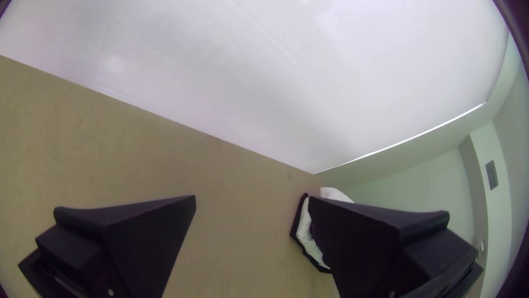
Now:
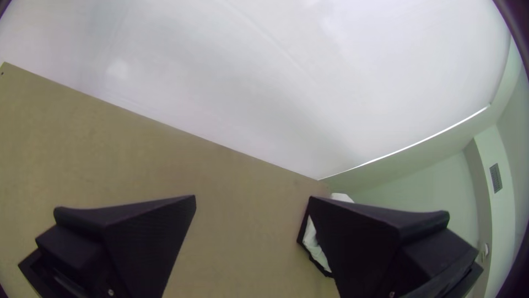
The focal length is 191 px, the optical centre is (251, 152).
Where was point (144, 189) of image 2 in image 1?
[134, 181]
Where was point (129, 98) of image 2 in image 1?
[120, 91]
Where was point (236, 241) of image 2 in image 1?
[228, 235]
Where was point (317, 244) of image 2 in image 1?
[311, 238]
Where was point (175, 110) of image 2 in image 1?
[167, 102]
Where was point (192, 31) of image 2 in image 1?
[184, 21]
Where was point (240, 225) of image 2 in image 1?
[232, 219]
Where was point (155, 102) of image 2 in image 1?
[147, 94]
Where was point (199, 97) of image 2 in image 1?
[191, 89]
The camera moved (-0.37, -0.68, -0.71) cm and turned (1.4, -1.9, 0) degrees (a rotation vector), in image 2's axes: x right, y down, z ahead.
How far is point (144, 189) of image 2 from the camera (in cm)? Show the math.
In image 1: (134, 181)
Lens distortion: too large to triangulate
Depth: about 27.9 cm
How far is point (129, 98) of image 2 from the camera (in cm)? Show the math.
In image 1: (120, 91)
Lens distortion: too large to triangulate
Depth: about 40.3 cm
